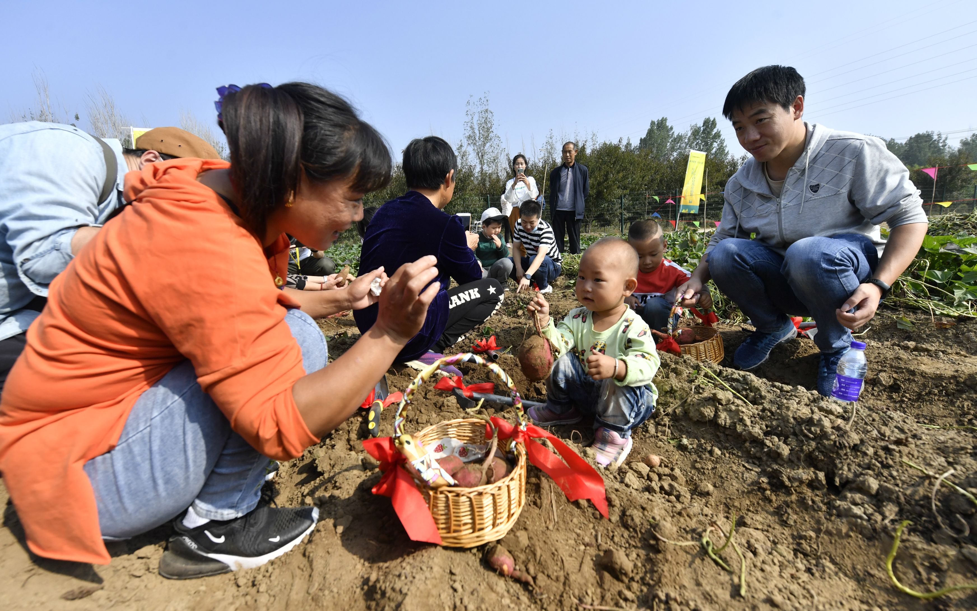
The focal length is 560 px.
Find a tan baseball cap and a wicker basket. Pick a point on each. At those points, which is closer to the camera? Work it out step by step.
Tan baseball cap: pixel (176, 144), depth ≈ 150.1 cm
Wicker basket: pixel (478, 502), depth ≈ 97.2 cm
Compare the depths: 97.2 < 150.1
Closer to the camera: wicker basket
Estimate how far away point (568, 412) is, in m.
1.570
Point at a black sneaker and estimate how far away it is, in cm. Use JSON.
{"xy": [235, 543], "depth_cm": 100.9}
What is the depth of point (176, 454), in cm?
92.6
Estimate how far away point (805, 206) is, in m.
1.695
